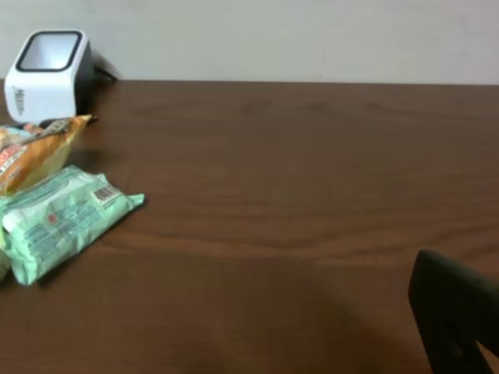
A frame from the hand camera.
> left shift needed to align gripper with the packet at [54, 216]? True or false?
True
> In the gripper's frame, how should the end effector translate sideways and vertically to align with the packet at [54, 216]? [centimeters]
Left: 10.7 cm, down: 10.8 cm
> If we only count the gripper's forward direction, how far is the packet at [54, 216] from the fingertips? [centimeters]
Approximately 18.9 cm
